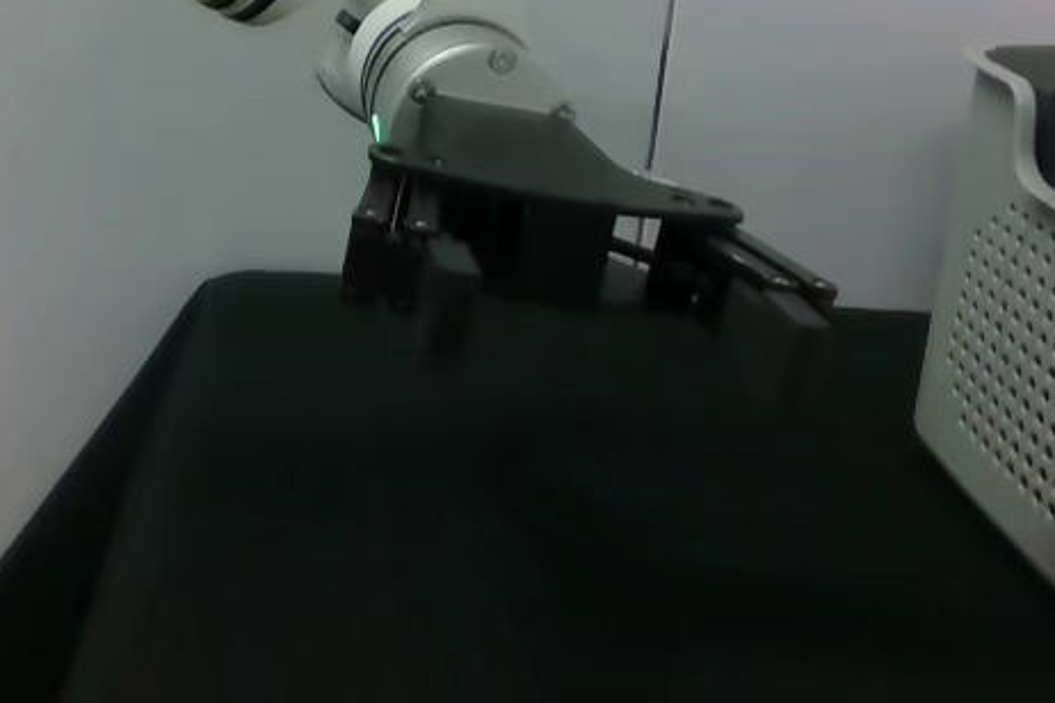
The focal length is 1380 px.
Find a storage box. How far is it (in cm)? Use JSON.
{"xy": [1040, 300], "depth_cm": 57.1}
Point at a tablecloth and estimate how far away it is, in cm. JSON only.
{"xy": [435, 548], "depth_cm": 58.2}
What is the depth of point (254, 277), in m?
0.810
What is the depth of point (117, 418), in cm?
85.0
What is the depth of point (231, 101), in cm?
80.2
